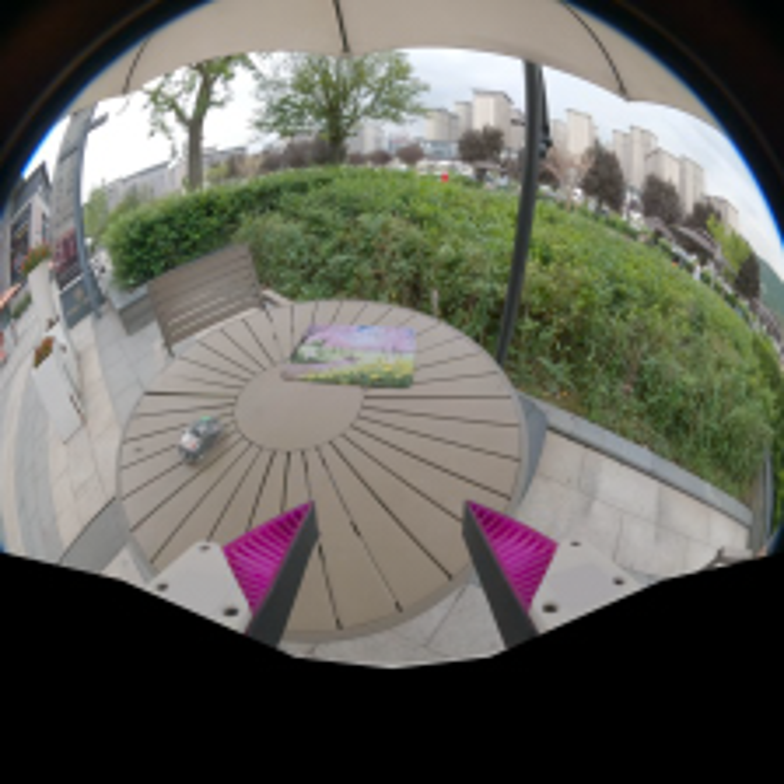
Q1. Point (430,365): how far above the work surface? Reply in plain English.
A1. It's 0.0 centimeters up.

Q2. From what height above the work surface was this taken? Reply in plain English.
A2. It's 39.0 centimeters up.

